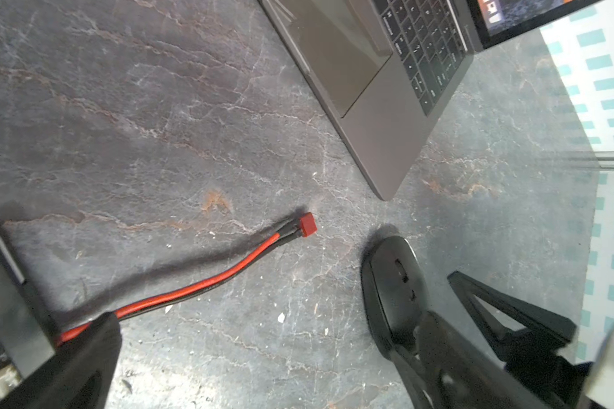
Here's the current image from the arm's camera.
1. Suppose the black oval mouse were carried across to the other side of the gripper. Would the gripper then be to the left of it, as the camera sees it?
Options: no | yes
no
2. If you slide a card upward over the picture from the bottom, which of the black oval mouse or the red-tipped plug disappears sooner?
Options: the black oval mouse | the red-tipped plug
the black oval mouse
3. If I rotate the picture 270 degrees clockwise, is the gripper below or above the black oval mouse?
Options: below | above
below
